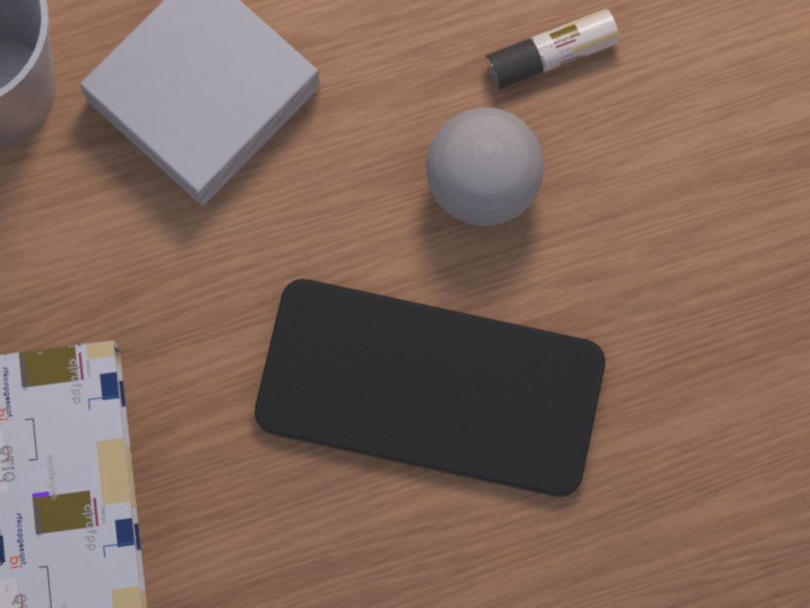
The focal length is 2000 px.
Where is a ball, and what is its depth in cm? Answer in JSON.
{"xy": [485, 166], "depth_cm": 93.0}
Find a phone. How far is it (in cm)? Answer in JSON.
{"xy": [430, 388], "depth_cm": 95.6}
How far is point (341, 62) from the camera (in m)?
1.00
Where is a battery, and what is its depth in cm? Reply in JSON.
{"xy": [552, 49], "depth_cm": 98.3}
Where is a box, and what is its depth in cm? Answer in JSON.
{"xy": [201, 89], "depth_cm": 96.6}
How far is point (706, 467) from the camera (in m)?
0.96
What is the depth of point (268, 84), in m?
0.97
